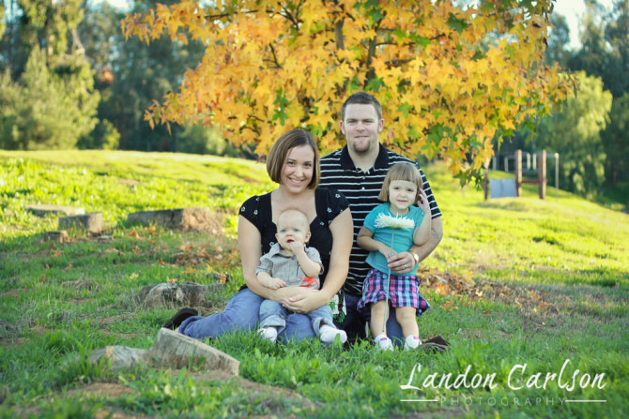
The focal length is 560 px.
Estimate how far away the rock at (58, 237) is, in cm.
814.8
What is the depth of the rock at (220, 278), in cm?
615.6
